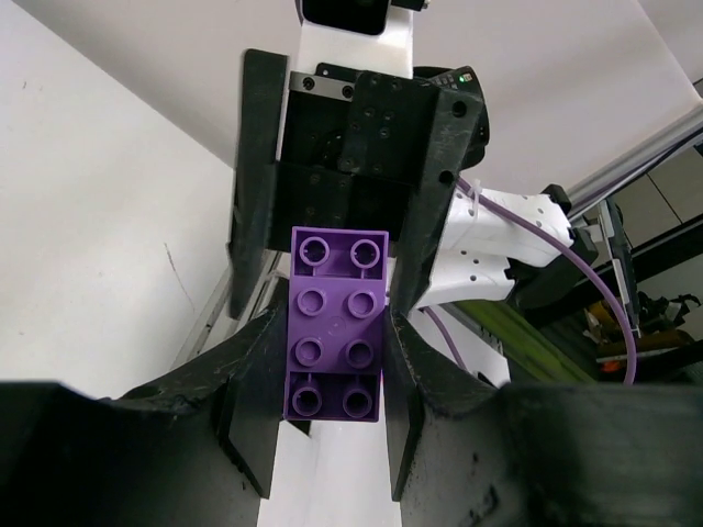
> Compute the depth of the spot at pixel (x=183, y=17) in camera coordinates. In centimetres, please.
about 60.4 centimetres
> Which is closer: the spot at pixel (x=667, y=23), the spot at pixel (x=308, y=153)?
the spot at pixel (x=308, y=153)
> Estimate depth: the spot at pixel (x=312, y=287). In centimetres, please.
about 13.4 centimetres
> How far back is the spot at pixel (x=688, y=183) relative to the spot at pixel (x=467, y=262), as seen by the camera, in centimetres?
about 208.3 centimetres
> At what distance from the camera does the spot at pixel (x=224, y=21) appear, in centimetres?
about 59.9 centimetres
